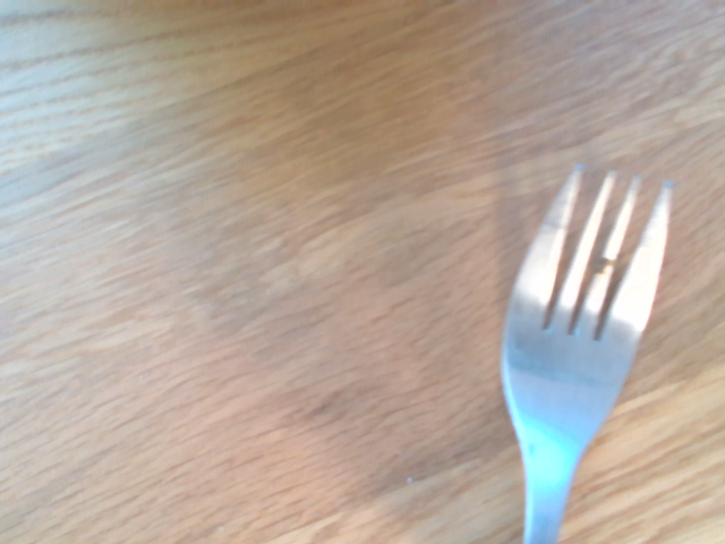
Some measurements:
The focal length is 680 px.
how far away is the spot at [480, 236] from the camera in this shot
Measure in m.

0.189

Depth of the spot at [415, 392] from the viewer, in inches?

7.5

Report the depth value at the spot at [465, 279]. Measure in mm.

189

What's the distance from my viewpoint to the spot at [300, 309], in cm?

18.8

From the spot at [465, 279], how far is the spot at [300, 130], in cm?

6.1

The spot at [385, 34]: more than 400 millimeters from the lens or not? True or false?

False.

